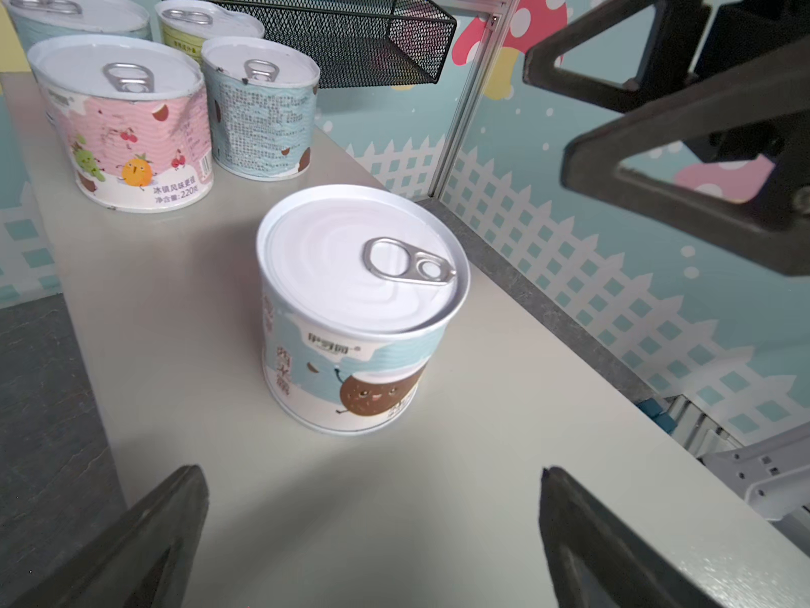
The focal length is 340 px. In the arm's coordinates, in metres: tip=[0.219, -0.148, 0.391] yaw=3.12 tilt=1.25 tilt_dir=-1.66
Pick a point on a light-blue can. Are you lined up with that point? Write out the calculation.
Light-blue can: pixel (259, 77)
Spot straight below the gripper: (346, 523)
Gap right in the picture ~ -0.072 m
Gap up in the picture ~ 0.205 m
Picture right, in the arm's axes = (cos(yaw), sin(yaw)) = (cos(3.12), sin(3.12)) = (-1.000, 0.022)
Picture up, in the arm's axes = (-sin(yaw), cos(yaw)) = (-0.022, -1.000)
Move = gap right * picture right + gap up * picture up = -0.072 * (-1.000, 0.022) + 0.205 * (-0.022, -1.000) = (0.067, -0.207) m
Goal = tip + move = (0.219, -0.148) + (0.067, -0.207) = (0.286, -0.355) m
Length of the move = sqrt(0.067**2 + (-0.207)**2) = 0.218 m
Lined up (within 0.02 m)? 0.218 >= 0.02, so no
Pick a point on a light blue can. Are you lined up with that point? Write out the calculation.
Light blue can: pixel (44, 20)
Spot straight below the gripper: (346, 523)
Gap right in the picture ~ -0.190 m
Gap up in the picture ~ 0.206 m
Picture right, in the arm's axes = (cos(yaw), sin(yaw)) = (cos(3.12), sin(3.12)) = (-1.000, 0.022)
Picture up, in the arm's axes = (-sin(yaw), cos(yaw)) = (-0.022, -1.000)
Move = gap right * picture right + gap up * picture up = -0.190 * (-1.000, 0.022) + 0.206 * (-0.022, -1.000) = (0.185, -0.210) m
Goal = tip + move = (0.219, -0.148) + (0.185, -0.210) = (0.404, -0.358) m
Length of the move = sqrt(0.185**2 + (-0.210)**2) = 0.280 m
Lined up (within 0.02 m)? 0.280 >= 0.02, so no
